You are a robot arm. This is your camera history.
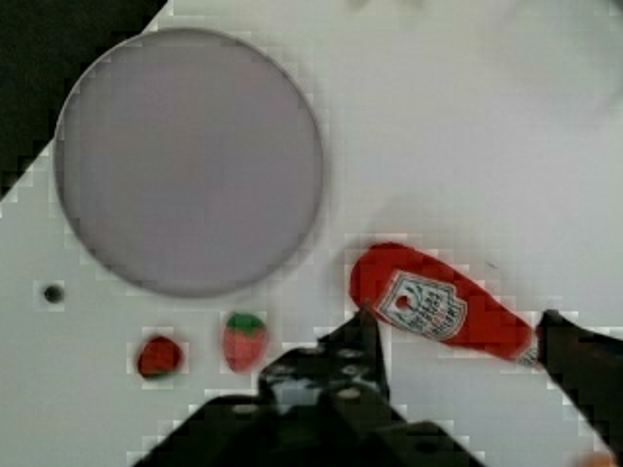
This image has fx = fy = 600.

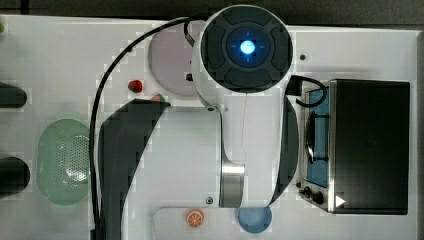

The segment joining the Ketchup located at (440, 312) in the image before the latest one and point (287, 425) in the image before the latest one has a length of 46.2 cm.
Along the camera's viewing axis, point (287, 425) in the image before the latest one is 11.0 cm out.
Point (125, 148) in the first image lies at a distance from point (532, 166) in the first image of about 39.6 cm.
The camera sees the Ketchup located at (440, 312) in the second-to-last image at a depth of 55.3 cm.
